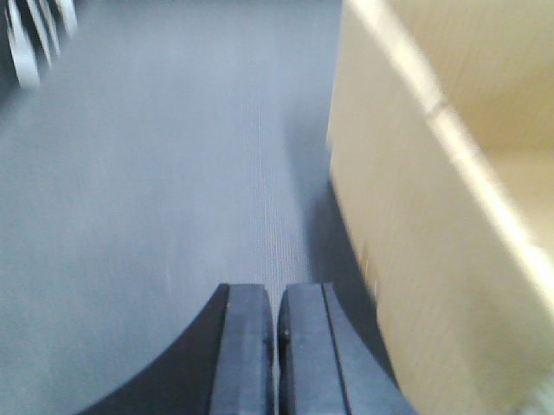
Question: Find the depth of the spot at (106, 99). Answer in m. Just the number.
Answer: 0.564

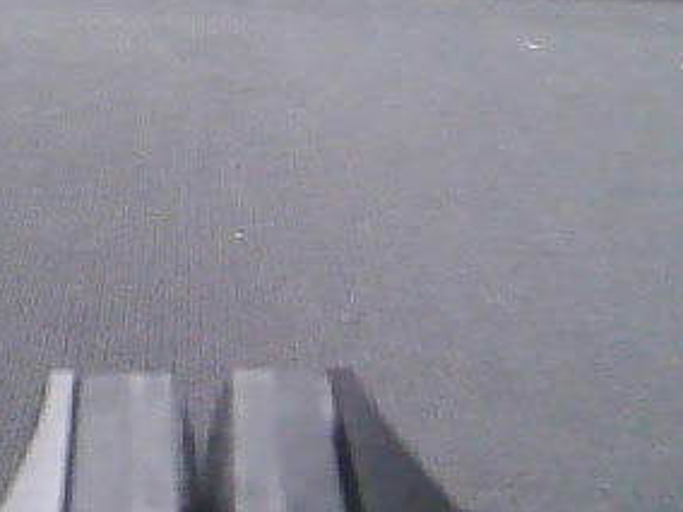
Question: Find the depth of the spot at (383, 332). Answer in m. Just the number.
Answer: 0.452

